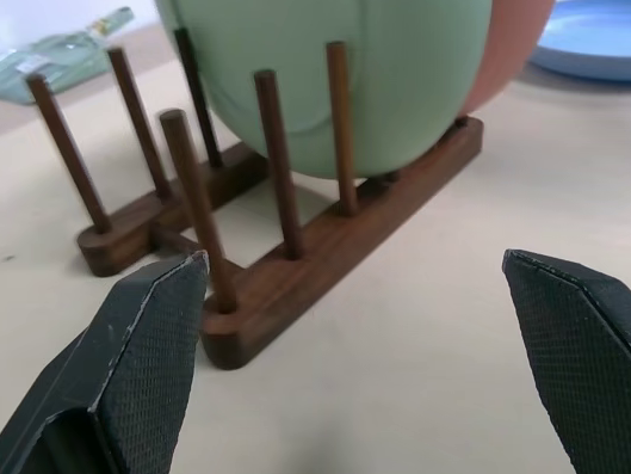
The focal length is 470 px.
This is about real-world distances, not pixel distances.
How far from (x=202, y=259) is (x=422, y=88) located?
12.2 cm

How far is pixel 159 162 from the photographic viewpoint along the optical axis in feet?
0.818

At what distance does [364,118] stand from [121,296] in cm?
14.8

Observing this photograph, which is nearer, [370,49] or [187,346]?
[187,346]

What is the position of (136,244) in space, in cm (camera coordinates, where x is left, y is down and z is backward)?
(9.2, 0.4, -24.2)

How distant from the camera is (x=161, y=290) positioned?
0.262 feet

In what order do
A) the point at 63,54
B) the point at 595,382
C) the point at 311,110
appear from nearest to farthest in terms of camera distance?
the point at 595,382
the point at 311,110
the point at 63,54

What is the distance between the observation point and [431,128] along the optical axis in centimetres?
20.3

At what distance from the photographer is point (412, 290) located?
0.206 m

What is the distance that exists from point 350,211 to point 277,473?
0.118 meters

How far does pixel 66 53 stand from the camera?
0.543 metres

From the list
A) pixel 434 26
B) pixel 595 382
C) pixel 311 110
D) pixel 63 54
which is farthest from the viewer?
pixel 63 54

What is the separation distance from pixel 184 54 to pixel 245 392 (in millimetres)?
176

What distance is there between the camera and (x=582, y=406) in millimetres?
75

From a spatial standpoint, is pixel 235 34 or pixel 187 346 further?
pixel 235 34

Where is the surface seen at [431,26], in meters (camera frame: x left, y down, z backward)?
(-0.041, -0.075, -0.166)

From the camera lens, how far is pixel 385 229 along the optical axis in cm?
23.6

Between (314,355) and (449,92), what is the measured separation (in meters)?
0.116

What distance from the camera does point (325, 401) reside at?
0.540 feet

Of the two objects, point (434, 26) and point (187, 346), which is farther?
point (434, 26)

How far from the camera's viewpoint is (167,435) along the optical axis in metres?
0.078

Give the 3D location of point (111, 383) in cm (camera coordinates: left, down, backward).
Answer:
(2.7, 1.9, -6.1)

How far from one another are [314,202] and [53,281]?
143 mm
